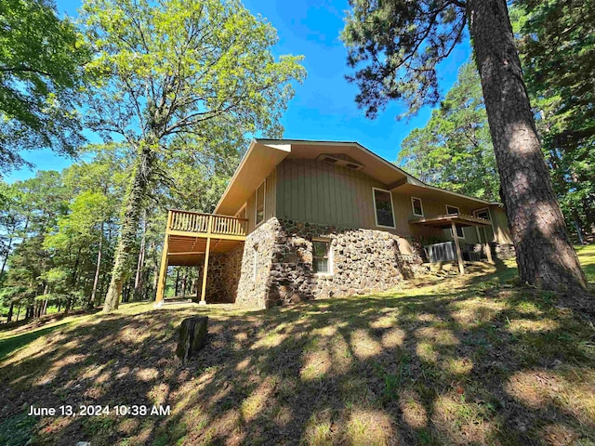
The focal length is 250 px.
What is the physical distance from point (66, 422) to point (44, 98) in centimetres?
903

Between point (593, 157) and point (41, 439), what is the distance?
20644 mm

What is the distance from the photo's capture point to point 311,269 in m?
7.93

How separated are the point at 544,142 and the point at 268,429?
43.7 ft

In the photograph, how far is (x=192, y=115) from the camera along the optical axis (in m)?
11.4

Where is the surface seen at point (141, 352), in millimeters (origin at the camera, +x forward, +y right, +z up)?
(4270, -2674, -2227)

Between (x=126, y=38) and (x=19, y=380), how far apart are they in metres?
13.1

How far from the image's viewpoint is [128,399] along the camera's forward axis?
126 inches

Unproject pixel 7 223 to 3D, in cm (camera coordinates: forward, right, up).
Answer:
(2038, -2373, -4)

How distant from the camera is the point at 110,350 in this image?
14.8 feet

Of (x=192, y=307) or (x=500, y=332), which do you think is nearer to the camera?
(x=500, y=332)

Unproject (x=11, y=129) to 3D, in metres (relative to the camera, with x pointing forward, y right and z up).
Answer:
(7.57, -8.70, 2.84)

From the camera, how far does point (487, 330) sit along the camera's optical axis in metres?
2.64

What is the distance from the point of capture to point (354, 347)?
310 centimetres

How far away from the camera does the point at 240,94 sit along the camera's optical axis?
11.9 metres

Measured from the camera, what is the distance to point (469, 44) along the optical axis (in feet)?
21.9

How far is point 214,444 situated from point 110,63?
13.4 metres

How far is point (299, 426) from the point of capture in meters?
2.17

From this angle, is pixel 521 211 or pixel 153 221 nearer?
pixel 521 211

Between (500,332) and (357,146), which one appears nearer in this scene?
(500,332)

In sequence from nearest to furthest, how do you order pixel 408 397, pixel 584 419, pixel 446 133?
pixel 584 419, pixel 408 397, pixel 446 133

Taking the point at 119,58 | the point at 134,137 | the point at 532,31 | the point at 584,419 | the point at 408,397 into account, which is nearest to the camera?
the point at 584,419

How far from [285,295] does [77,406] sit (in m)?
4.80
